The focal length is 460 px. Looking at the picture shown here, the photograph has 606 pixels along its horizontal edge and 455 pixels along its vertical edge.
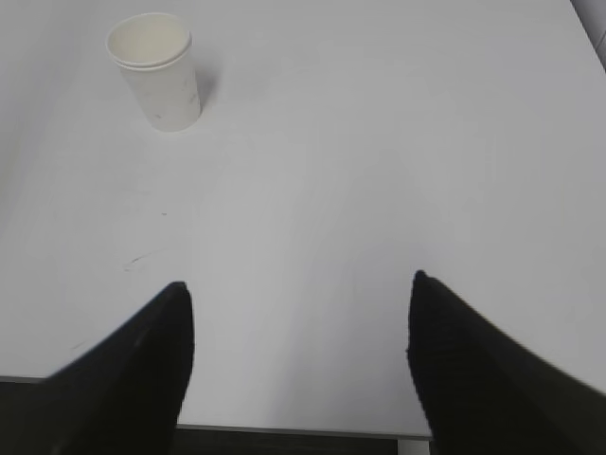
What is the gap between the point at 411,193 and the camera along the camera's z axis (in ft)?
1.346

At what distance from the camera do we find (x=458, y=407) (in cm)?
9.0

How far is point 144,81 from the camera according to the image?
400 millimetres

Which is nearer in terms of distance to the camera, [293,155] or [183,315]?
[183,315]

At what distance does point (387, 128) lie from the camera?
45.6 centimetres

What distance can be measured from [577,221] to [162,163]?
1.203ft

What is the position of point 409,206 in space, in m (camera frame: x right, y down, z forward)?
(0.090, -0.004, 0.402)

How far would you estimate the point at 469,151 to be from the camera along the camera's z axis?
1.434 ft

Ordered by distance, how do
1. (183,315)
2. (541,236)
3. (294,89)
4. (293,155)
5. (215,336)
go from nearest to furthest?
1. (183,315)
2. (215,336)
3. (541,236)
4. (293,155)
5. (294,89)

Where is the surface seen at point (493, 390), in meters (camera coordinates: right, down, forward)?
(0.030, 0.029, 0.075)

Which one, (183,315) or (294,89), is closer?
(183,315)

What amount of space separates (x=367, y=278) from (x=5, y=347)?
0.890 feet

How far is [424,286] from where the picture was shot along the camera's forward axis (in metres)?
0.111

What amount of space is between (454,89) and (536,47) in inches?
4.79

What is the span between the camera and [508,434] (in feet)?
0.227

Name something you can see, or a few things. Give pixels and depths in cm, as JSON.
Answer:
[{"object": "paper cup", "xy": [158, 71], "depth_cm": 39.3}]

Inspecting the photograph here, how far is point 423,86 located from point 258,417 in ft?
1.174

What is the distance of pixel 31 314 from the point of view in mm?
353
